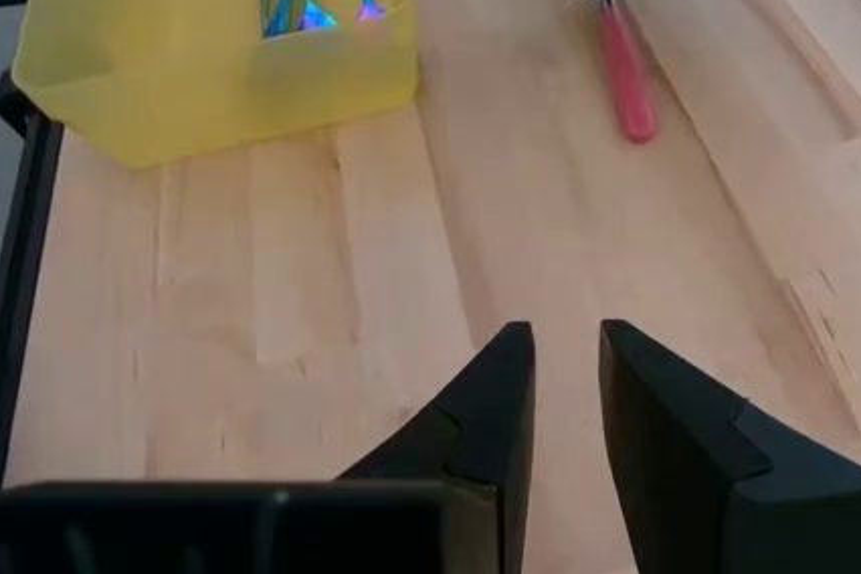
Input: Dragging the red handle to the left in the image: away from the centre or toward the centre?
Output: toward the centre
Input: Nudging the red handle sideways with fingers on its right side in the camera's view: away from the gripper or toward the gripper?
Output: toward the gripper
